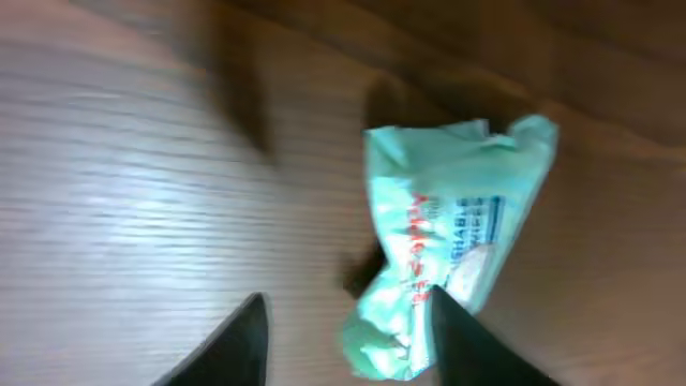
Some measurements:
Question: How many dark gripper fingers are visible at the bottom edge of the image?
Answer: There are two dark gripper fingers visible.

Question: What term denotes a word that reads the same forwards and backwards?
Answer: Such a word is called a palindrome.

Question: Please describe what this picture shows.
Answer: A crumpled, pale turquoise packet with red and blue markings lies on a brown wooden surface, with two dark gripper fingers visible at the bottom edge.

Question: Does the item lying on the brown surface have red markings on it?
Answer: Yes, it does.

Question: Estimate depth: the table seen at (130, 161). Measure in cm. Round it. Digits only.
Answer: 11

